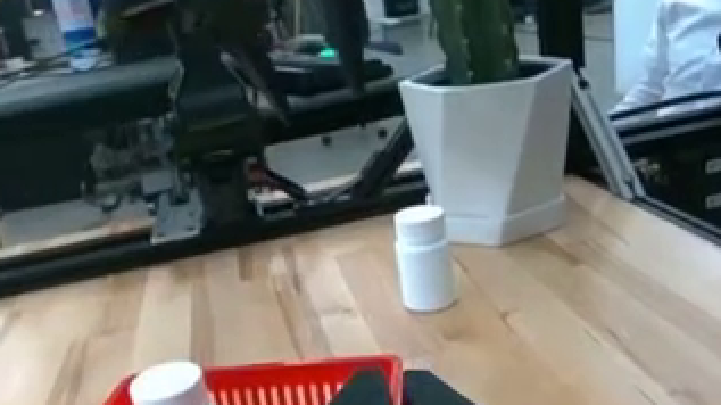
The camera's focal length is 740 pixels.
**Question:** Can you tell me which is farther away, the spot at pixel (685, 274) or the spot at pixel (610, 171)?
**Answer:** spot at pixel (610, 171)

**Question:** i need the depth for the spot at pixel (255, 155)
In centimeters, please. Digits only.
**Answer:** 72.9

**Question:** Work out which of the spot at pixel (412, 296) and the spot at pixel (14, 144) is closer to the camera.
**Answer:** spot at pixel (412, 296)

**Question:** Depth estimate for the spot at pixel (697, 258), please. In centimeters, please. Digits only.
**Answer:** 54.0

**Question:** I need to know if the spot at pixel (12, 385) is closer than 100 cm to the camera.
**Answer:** yes

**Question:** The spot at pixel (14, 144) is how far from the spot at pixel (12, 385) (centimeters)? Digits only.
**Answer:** 54.1

